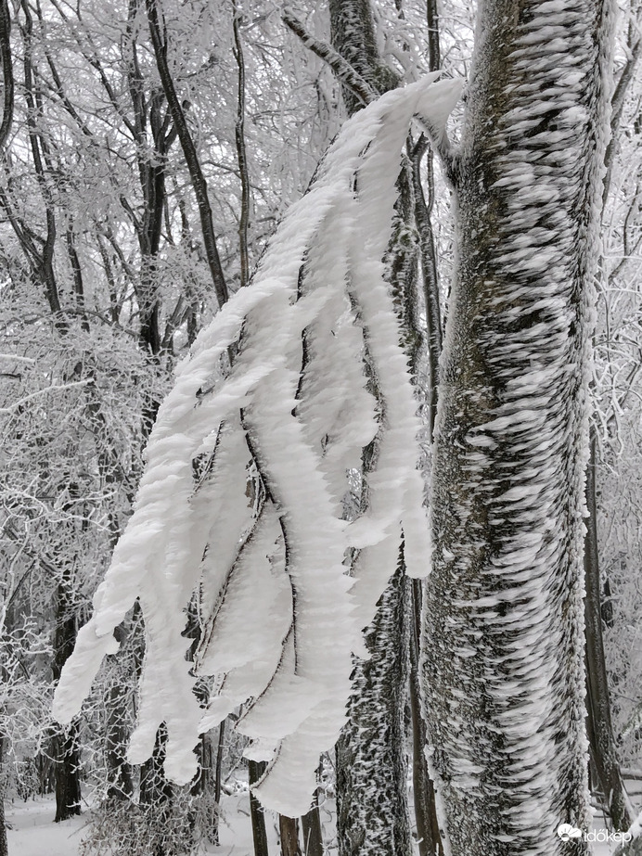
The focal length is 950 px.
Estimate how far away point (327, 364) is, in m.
1.657
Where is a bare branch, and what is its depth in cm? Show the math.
Position in the image: (332, 60)
Edge pixels: (283, 13), (373, 100)
Span in pixels = sqrt((373 - 283)^2 + (100 - 13)^2) = 125 px
True span ≈ 35.4 cm
Distance from the camera = focal length * true span / span in pixels = 950 * 35.4 / 125 = 269.0 cm
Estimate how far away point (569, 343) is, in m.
1.948
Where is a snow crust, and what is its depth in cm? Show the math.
Position in the image: (277, 480)
Edge pixels: (183, 781), (383, 96)
Span in pixels = sqrt((383 - 183)^2 + (781 - 96)^2) = 714 px
True span ≈ 120.4 cm
Distance from the camera = focal length * true span / span in pixels = 950 * 120.4 / 714 = 160.2 cm
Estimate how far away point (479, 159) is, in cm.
197.5
